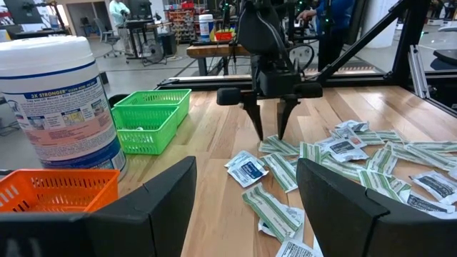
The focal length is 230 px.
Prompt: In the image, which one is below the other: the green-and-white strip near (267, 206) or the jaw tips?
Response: The green-and-white strip near (267, 206).

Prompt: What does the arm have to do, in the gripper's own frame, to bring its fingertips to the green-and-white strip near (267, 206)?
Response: 3.8 cm right, 13.9 cm down, 15.2 cm forward.

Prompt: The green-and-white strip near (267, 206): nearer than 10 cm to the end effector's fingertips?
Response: Nope.

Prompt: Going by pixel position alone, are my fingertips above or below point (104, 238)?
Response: Above.

